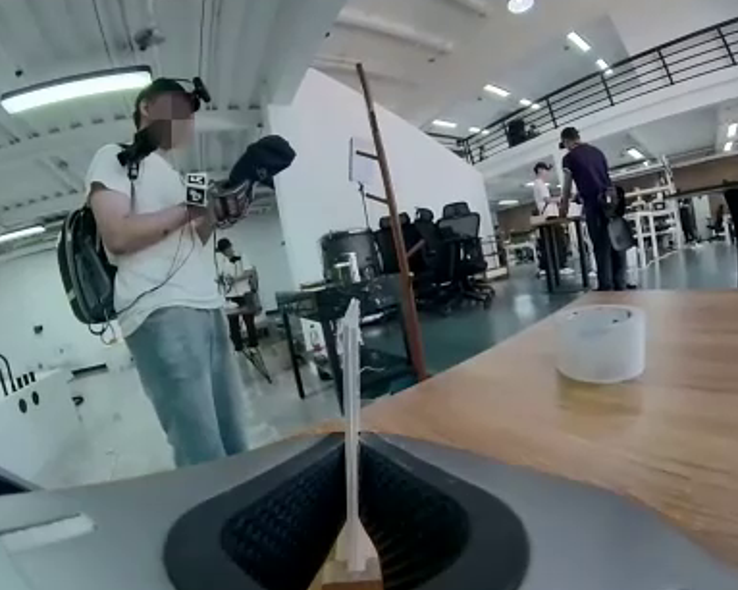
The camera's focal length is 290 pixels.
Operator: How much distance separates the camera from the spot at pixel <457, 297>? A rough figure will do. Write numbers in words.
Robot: Three hundred seven centimetres.
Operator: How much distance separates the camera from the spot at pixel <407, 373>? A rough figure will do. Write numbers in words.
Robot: One hundred fifty centimetres.
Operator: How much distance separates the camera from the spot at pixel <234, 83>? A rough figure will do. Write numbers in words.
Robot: Two hundred twenty centimetres.
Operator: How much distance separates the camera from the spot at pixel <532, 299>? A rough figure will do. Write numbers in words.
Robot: Two hundred fifty-eight centimetres.
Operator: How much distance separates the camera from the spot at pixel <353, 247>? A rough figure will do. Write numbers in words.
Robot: Two hundred eighty-five centimetres.
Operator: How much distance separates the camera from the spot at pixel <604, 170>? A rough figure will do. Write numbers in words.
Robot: One hundred eighty centimetres.
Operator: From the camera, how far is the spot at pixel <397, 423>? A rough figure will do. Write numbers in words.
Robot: Twenty-nine centimetres.
